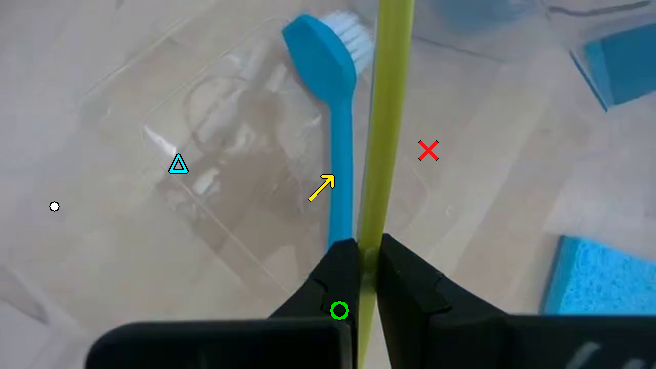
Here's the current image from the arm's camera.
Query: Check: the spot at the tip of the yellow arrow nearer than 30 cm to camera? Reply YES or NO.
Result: YES
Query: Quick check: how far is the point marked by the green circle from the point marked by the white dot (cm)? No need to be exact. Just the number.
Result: 17
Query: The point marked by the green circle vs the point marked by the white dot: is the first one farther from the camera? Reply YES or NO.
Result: NO
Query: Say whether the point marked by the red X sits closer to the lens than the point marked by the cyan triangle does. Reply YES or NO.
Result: NO
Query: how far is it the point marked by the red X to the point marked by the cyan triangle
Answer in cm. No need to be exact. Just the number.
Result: 15
